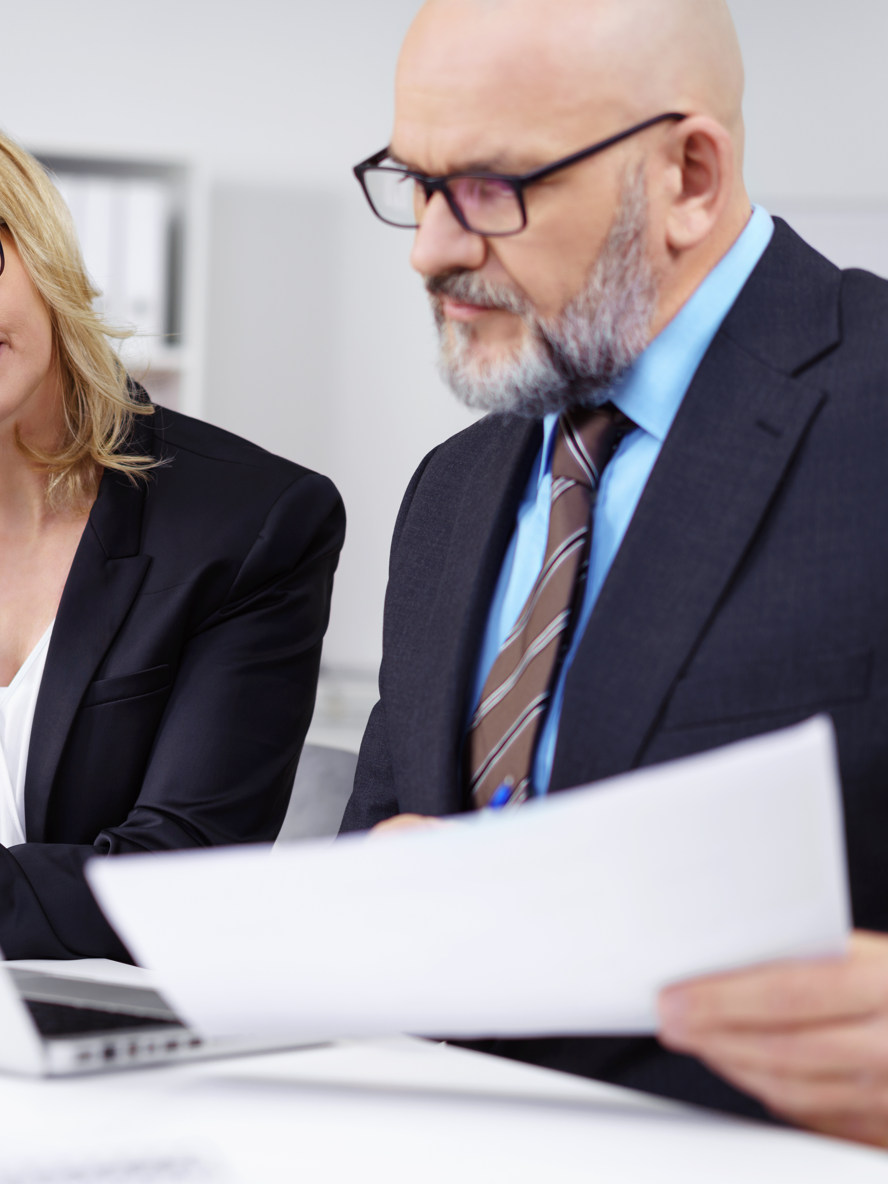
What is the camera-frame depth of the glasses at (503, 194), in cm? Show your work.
Opposite edges: (366, 159), (684, 117)
Real span parallel to the image plane ≈ 17.8 cm
Span in pixels = √((684 − 366)² + (159 − 117)²) = 321 px
Focal length ≈ 2720 px
Depth = focal length × real span ÷ span in pixels = 2720 × 17.8 ÷ 321 = 150.8 cm
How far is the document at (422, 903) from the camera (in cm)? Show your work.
Opposite edges: (153, 980), (845, 845)
Real span parallel to the image plane ≈ 29.8 cm
Span in pixels = √((845 − 153)² + (980 − 845)²) = 705 px
Depth = focal length × real span ÷ span in pixels = 2720 × 29.8 ÷ 705 = 115.0 cm
